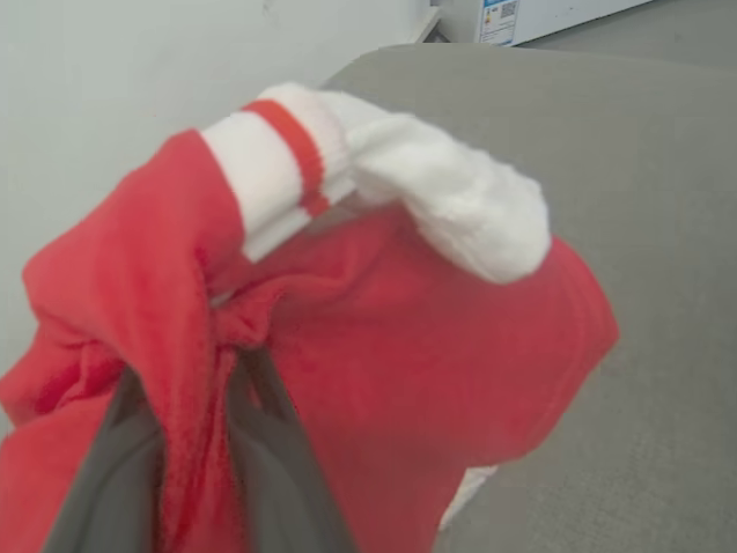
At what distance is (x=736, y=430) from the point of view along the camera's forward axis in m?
0.345

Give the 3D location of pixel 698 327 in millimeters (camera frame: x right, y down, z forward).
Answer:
(192, 31, 386)

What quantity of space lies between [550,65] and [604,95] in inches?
2.62

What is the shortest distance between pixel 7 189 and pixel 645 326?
489 mm

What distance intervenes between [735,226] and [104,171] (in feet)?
1.691

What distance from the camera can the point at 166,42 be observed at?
53.8cm

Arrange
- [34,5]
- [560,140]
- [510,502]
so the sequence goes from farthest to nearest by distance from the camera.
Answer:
[560,140] > [34,5] > [510,502]

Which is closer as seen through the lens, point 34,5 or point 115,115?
point 34,5

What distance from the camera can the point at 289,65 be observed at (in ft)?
2.405

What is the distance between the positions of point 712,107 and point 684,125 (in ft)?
0.122

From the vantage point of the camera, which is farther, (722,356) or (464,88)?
(464,88)

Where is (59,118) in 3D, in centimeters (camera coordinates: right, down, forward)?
(-27.3, -14.4, 45.9)

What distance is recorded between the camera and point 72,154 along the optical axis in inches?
19.09

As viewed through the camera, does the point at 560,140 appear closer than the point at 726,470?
No

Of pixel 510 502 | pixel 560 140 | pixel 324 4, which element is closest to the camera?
pixel 510 502

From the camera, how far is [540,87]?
562mm

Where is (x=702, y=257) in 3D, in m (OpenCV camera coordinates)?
(0.213, -0.012, 0.423)

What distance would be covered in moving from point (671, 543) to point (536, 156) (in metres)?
0.294

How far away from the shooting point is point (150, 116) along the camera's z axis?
21.86 inches

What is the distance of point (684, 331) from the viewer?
15.11 inches

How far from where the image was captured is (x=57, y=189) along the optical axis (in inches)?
19.05

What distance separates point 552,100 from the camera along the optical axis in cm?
54.8

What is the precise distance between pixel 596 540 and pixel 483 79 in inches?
16.53
